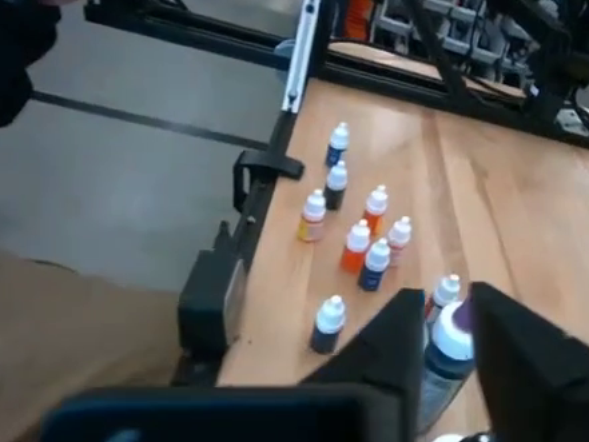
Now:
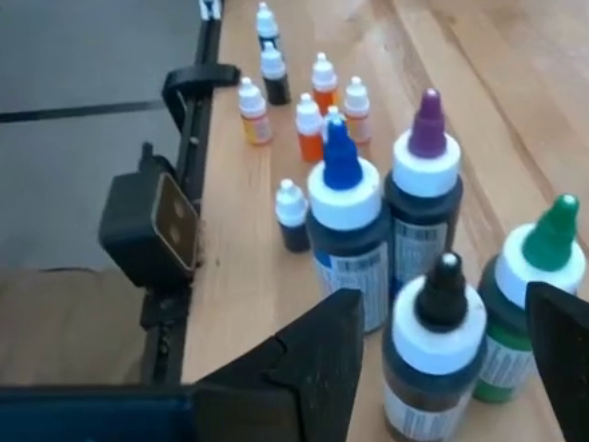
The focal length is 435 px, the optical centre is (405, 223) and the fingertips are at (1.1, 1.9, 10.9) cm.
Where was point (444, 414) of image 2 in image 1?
out of view
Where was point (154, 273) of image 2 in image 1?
[203, 341]
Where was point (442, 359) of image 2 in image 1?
out of view
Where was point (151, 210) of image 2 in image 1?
[226, 291]
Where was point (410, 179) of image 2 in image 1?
[445, 341]
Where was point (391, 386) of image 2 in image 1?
out of view
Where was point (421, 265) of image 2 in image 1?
[426, 404]
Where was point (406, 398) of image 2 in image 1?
out of view
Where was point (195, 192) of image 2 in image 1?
[243, 269]
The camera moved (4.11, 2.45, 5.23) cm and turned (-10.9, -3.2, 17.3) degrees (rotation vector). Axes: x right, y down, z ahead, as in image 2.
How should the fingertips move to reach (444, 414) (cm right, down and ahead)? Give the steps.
Match in image 1: out of view, so can't triangulate
Depth by eye ≈ 14.7 cm
Right of the camera = (x - centre x) × depth / focal length = (444 - 405) × 14.7 / 435 = 1.3 cm
Down from the camera = (y - centre y) × depth / focal length = (414 - 223) × 14.7 / 435 = 6.5 cm
Offset = (right, down, depth) - fingertips = (1.3, 6.5, 14.7) - (1.1, 1.9, 10.9) = (0.2, 4.6, 3.8) cm
Between the fingers? no
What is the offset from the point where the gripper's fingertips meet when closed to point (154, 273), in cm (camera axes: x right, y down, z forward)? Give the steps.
Match in image 1: (203, 341)
Lens distortion: small
Corrected for the turn = (203, 341) rotated by (10.9, 3.2, -17.3) degrees = (269, 302)
Parallax in x = 269 - 154 = 115 px
Pixels from centre = 269 - 405 = -136 px
Depth = (focal length × move right - pixels from centre × move ahead) / parallax = (435 × 4.11 - (-136) × 5.23) / 115 = (1787.85 - (-711.28)) / 115 = 2499.13 / 115 = 21.7 cm
Right of the camera ≈ -12.7 cm
Down from the camera ≈ 2.5 cm
Offset = (right, down, depth) - fingertips = (-12.7, 2.5, 21.7) - (1.1, 1.9, 10.9) = (-13.8, 0.6, 10.8) cm
Between the fingers? no
